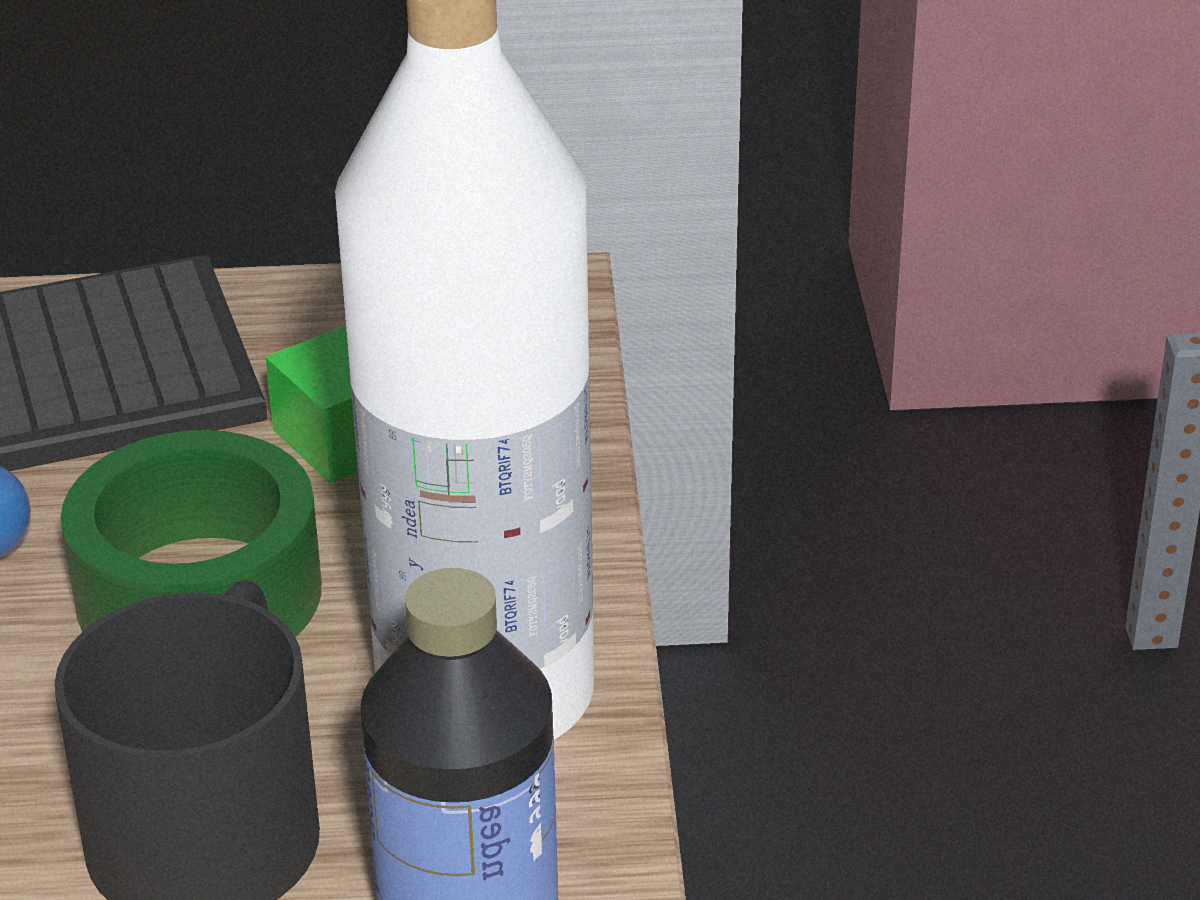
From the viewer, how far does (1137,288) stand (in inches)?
104.31

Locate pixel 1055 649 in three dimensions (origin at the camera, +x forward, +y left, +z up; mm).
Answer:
(2429, -416, -182)

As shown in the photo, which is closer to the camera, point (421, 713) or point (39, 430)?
point (421, 713)

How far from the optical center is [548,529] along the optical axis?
98.3cm

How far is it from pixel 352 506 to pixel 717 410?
3.713 feet

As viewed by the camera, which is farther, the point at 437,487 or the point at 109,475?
the point at 109,475

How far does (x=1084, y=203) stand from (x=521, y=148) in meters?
1.761

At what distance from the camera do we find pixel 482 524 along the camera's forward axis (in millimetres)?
969

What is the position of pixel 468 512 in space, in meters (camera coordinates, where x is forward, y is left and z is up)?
(0.965, 0.048, -0.023)

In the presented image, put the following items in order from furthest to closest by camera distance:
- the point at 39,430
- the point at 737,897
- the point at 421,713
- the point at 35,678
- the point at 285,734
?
the point at 737,897, the point at 39,430, the point at 35,678, the point at 285,734, the point at 421,713

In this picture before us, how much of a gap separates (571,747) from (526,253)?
0.229 meters

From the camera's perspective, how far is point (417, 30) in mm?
885

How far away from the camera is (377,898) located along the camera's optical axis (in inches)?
37.47

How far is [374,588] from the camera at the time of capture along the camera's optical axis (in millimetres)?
1018

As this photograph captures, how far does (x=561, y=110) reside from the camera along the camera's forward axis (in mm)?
2092

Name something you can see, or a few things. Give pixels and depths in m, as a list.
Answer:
- mug (201, 796): 0.932 m

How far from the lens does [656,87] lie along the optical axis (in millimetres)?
2085

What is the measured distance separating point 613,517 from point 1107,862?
117.7 cm
